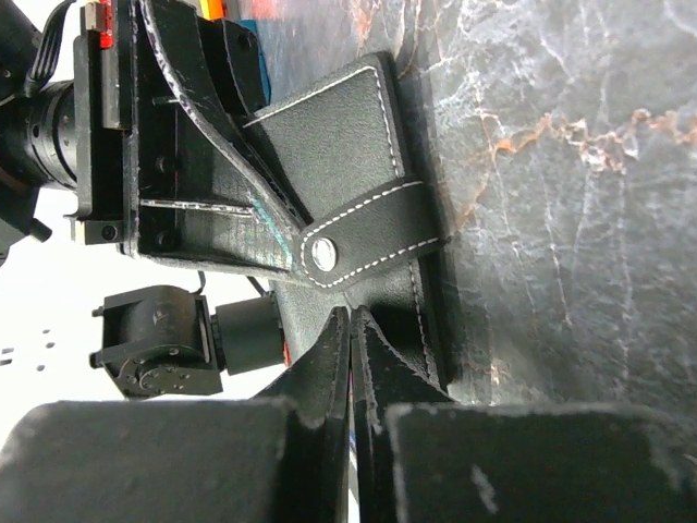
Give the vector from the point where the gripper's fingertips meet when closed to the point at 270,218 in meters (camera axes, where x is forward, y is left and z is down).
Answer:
(0.016, 0.029, -0.032)

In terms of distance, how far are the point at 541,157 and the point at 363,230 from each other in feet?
0.173

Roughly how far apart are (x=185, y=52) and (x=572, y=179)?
5.99 inches

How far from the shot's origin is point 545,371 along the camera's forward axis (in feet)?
0.325

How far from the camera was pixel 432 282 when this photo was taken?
0.139 m

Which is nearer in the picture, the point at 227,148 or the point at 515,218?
the point at 515,218

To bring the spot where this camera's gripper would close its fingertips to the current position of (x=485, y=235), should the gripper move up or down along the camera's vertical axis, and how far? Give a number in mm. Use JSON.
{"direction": "up", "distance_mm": 23}

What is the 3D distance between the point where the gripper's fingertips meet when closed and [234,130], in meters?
0.084

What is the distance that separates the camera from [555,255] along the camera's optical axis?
0.292ft

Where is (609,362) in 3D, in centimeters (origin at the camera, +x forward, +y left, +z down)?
(8.1, -4.6, 1.8)

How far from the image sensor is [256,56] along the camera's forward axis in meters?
0.211

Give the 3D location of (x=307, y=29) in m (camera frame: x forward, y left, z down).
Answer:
(0.218, 0.019, -0.107)

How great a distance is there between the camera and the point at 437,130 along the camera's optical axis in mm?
123

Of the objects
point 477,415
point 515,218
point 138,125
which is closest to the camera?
point 477,415

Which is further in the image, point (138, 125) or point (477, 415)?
point (138, 125)

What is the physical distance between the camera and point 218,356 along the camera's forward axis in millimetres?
387

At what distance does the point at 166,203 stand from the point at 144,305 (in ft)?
0.737

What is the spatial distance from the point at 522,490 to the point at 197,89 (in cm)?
17.8

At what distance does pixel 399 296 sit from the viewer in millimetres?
138

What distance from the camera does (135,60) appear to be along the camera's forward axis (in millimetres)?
174

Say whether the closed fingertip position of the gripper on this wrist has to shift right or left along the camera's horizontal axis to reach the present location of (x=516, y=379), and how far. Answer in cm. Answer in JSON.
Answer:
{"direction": "right", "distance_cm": 3.8}

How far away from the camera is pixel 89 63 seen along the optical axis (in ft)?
0.575

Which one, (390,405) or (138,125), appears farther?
(138,125)

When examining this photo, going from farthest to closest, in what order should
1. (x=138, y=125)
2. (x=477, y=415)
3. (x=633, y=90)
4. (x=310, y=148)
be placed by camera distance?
1. (x=138, y=125)
2. (x=310, y=148)
3. (x=633, y=90)
4. (x=477, y=415)

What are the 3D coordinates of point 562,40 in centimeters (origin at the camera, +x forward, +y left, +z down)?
(7.8, -3.6, -3.7)

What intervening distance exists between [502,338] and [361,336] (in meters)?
0.034
